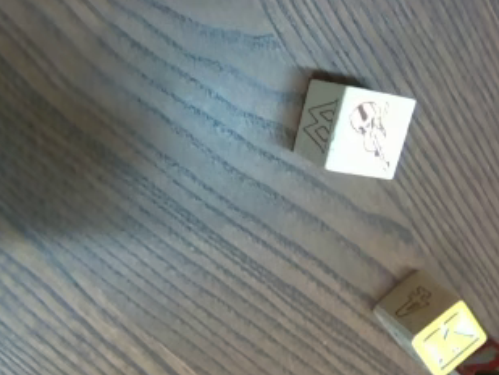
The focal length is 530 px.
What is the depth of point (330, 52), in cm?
20.9
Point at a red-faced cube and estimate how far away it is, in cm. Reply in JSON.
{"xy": [493, 358], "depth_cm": 27.1}
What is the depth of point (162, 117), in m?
0.202
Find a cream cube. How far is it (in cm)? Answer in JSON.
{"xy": [352, 130], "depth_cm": 19.0}
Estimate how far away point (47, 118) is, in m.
0.193
